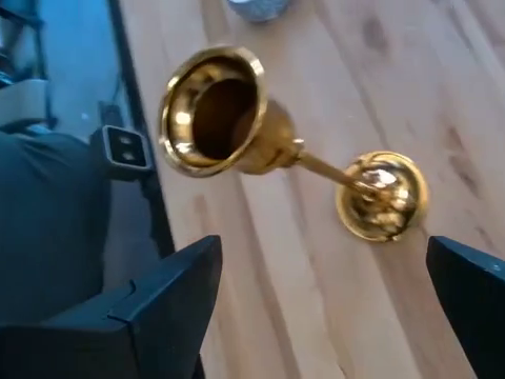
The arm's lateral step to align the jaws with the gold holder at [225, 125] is 3.1 cm to the left.
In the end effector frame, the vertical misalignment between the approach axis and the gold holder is 4.0 cm up.
